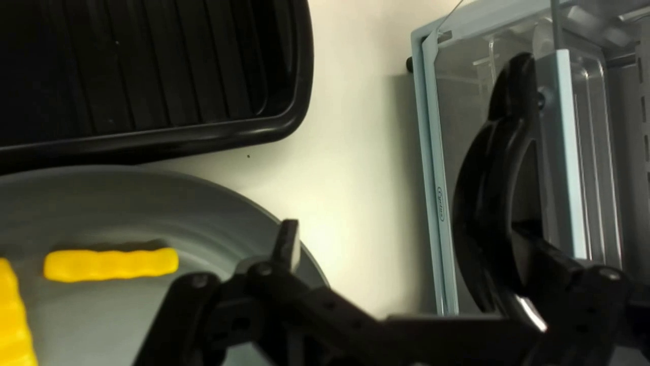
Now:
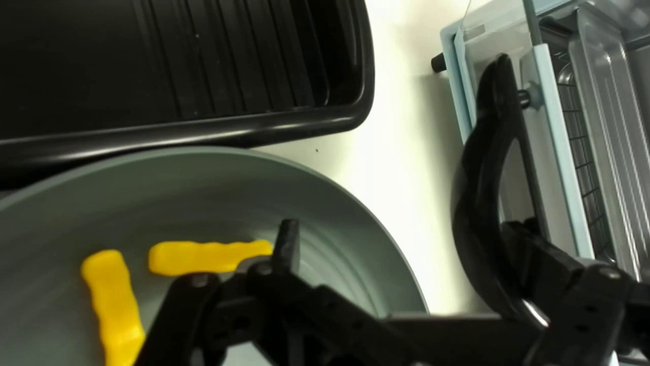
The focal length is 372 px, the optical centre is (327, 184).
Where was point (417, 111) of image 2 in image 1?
[373, 115]
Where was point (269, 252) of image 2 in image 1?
[172, 262]
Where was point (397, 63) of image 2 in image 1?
[354, 66]
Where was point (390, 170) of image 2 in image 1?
[333, 176]
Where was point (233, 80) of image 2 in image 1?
[155, 87]
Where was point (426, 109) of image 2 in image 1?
[384, 114]
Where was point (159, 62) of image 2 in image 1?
[71, 71]
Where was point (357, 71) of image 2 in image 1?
[293, 80]
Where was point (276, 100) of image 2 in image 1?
[203, 108]
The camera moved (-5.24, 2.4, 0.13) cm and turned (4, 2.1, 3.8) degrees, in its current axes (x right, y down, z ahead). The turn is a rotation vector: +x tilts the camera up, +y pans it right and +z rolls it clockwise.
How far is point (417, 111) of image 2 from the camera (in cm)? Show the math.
Match in image 1: (373, 115)
Lens distortion: small
Without the rotation = (373, 115) rotated by (-4, -2.1, -3.8) degrees = (355, 139)
Shift in x = 355 - 417 = -62 px
Pixels from centre = 355 - 327 = 28 px
Depth = (focal length * move right - pixels from centre * move ahead) / shift = (372 * (-5.24) - 28 * 0.13) / (-62) = (-1949.28 - 3.64) / (-62) = -1952.92 / (-62) = 31.5 cm
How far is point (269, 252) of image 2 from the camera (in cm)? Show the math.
Match in image 1: (172, 262)
Lens distortion: small
Without the rotation = (172, 262) rotated by (-4, -2.1, -3.8) degrees = (159, 302)
Shift in x = 159 - 269 = -110 px
Pixels from centre = 159 - 327 = -168 px
Depth = (focal length * move right - pixels from centre * move ahead) / shift = (372 * (-5.24) - (-168) * 0.13) / (-110) = (-1949.28 - (-21.84)) / (-110) = -1927.44 / (-110) = 17.5 cm
